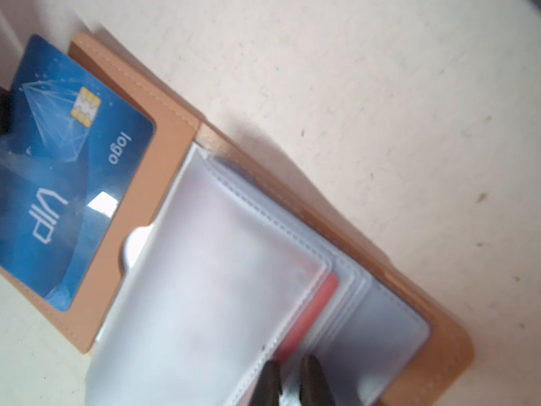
From the fingertips, how far forward (along the gripper axis) is the blue credit card near [51, 173]? Tell me briefly.
Answer:
Roughly 4.7 cm.
If I wanted my jaws lined up with the blue credit card near [51, 173], how far would I slide sideways? Tell me briefly.
Answer:
My estimate is 8.7 cm to the left.
You're looking through the wrist camera. How would you move to aim straight at the red card near [310, 319]? Tell me briefly.
Answer:
Go 0.7 cm to the right and 1.5 cm up.
